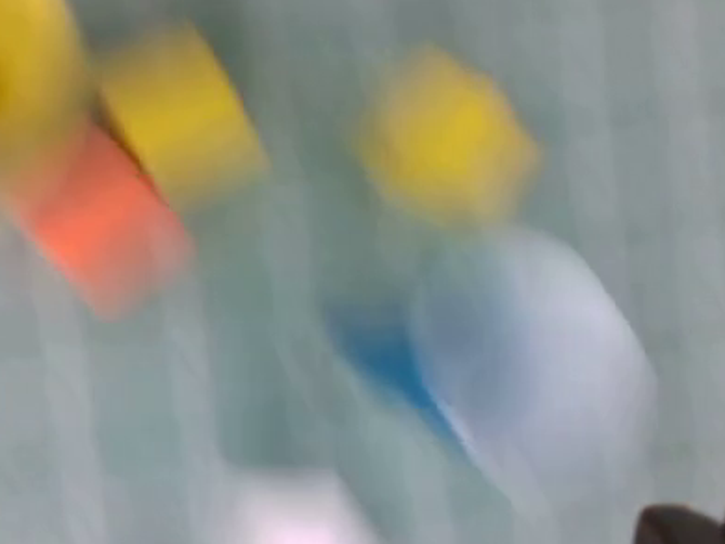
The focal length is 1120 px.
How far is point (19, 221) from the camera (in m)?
0.372
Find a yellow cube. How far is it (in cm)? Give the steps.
Pixel: (175, 110)
Endpoints: (142, 44), (216, 193)
Apparent size = sqrt((216 - 142)^2 + (193 - 44)^2) = 166 px
Physical size ≈ 5.7 cm
Depth = focal length * physical size / apparent size = 1120 * 5.7 / 166 = 38.5 cm
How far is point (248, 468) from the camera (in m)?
0.397
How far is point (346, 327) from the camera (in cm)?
40.8
